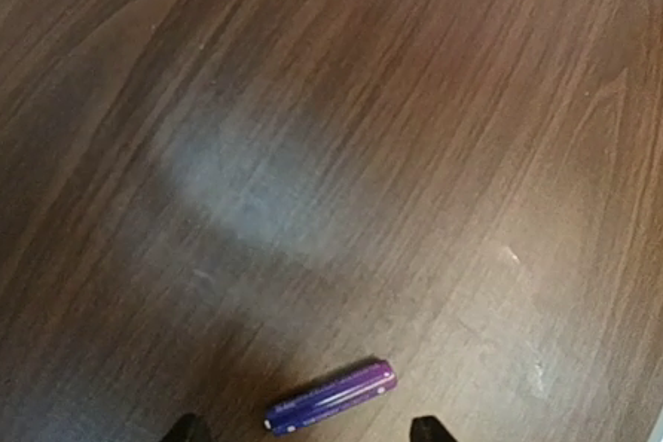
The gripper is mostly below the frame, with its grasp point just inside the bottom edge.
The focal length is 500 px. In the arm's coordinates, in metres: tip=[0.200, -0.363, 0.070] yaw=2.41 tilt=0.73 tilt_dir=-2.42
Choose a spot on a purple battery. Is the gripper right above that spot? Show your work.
Purple battery: pixel (330, 396)
Spot straight below the gripper: (288, 400)
Offset right in the picture ≈ 0.014 m
Offset up in the picture ≈ 0.001 m
Picture right, in the arm's axes = (cos(yaw), sin(yaw)) = (cos(2.41), sin(2.41)) = (-0.744, 0.668)
Picture up, in the arm's axes = (-sin(yaw), cos(yaw)) = (-0.668, -0.744)
Move = offset right * picture right + offset up * picture up = 0.014 * (-0.744, 0.668) + 0.001 * (-0.668, -0.744) = (-0.011, 0.009) m
New position = tip + move = (0.200, -0.363) + (-0.011, 0.009) = (0.189, -0.354) m
Distance to move = sqrt((-0.011)^2 + 0.009^2) = 0.014 m
Lined up (within 0.02 m)? 0.014 < 0.02, so yes
